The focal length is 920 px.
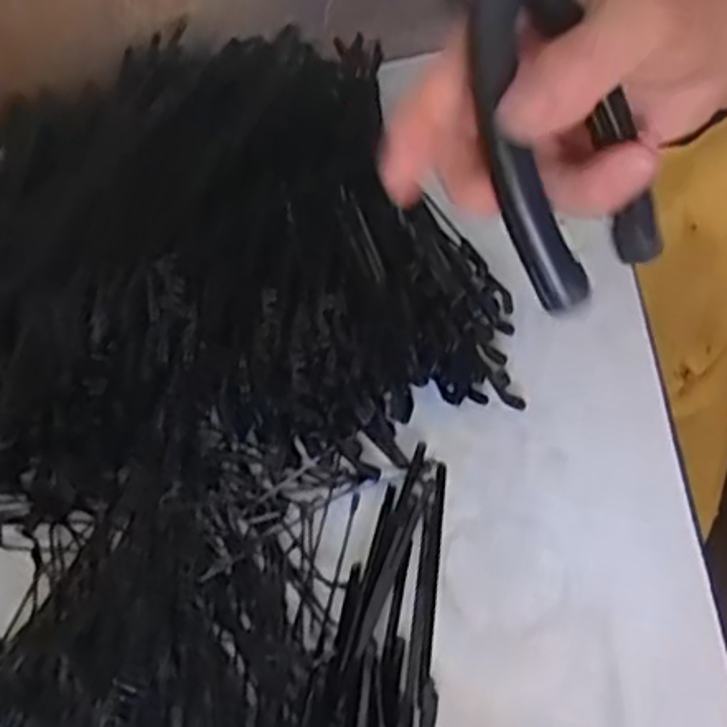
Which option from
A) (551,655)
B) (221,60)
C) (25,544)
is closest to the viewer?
(551,655)

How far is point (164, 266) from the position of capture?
0.44 m

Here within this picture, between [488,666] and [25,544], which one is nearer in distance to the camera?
[488,666]

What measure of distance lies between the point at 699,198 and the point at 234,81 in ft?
0.98

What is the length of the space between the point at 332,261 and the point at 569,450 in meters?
0.14

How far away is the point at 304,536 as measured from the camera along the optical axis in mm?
396

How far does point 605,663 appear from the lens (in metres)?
0.34

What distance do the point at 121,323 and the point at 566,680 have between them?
24.2 cm

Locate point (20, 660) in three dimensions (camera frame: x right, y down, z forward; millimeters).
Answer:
(-134, 117, 397)

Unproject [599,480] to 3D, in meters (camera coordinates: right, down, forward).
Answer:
(0.100, 0.049, 0.380)

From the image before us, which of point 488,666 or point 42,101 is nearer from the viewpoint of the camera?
point 488,666

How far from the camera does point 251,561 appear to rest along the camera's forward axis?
0.40 m

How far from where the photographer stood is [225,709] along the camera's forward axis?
366 millimetres

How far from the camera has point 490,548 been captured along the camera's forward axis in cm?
38.0

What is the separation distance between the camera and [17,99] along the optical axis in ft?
1.89

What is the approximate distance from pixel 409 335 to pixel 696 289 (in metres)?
0.32

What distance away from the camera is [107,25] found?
53.1 cm

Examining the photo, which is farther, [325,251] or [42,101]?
[42,101]

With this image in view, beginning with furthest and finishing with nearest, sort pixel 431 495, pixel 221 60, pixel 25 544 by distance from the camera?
pixel 221 60, pixel 25 544, pixel 431 495

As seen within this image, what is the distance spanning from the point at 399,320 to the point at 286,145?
0.468ft

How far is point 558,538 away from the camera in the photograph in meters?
0.37

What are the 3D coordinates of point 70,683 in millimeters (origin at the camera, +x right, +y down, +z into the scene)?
(-111, 123, 383)

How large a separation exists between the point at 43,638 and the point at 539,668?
0.648ft
